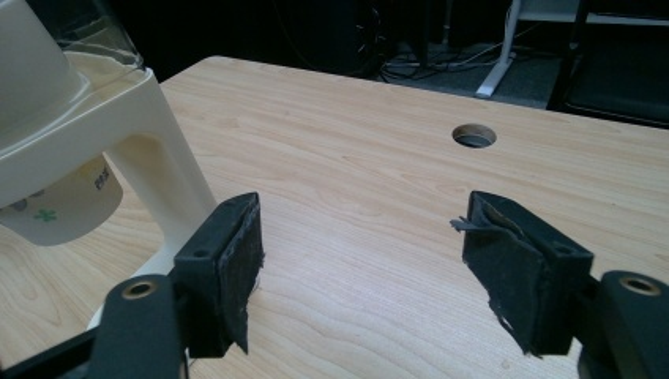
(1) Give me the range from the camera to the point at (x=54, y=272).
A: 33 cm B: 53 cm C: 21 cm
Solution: A: 33 cm
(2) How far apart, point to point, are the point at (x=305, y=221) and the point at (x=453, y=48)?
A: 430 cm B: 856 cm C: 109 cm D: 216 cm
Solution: D: 216 cm
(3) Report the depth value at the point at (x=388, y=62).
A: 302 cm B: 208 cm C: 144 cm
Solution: B: 208 cm
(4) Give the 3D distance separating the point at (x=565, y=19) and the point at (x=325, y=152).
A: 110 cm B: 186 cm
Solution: B: 186 cm
